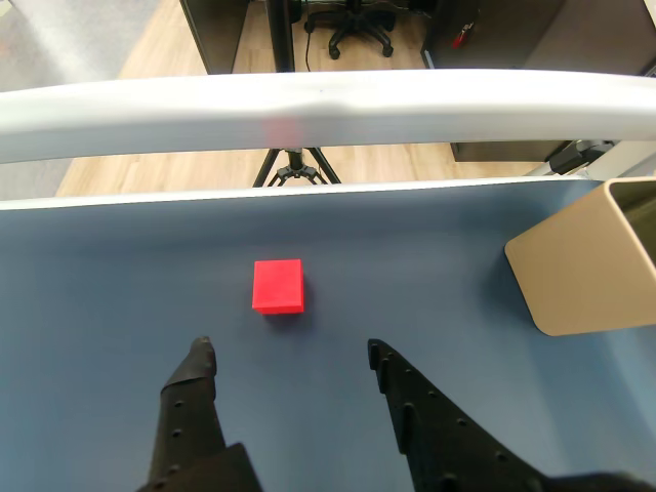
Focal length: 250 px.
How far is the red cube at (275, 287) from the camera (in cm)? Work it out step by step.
Physical size ≈ 3.1 cm
Endpoints: (253, 288), (303, 286)
Size in the image = sqrt((303 - 253)^2 + (288 - 286)^2) = 50 px
Depth = focal length * physical size / size in the image = 250 * 3.1 / 50 = 15.5 cm
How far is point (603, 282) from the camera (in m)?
0.14
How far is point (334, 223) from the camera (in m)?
0.21
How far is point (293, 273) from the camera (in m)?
0.16
